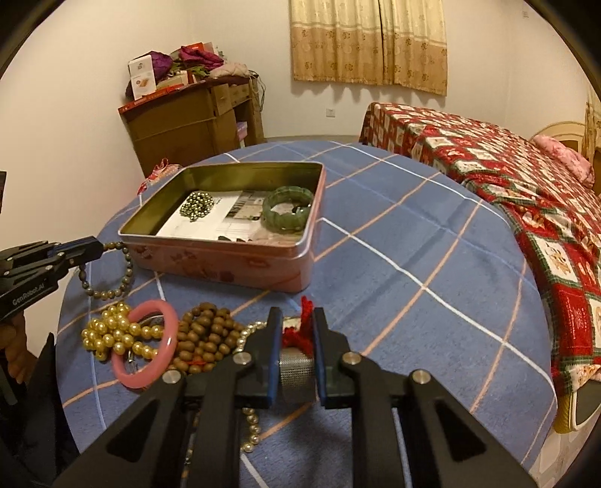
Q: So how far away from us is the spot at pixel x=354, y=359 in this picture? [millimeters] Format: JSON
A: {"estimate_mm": 76}
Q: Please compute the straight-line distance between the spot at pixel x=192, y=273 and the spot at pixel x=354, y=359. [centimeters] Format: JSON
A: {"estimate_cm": 17.0}
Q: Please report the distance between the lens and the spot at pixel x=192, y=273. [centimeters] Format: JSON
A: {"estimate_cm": 19.8}
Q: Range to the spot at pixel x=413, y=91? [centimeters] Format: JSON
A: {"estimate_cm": 160.6}
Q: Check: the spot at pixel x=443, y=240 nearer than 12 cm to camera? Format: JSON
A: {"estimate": false}
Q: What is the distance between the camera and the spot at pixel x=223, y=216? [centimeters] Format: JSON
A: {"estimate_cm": 26.9}
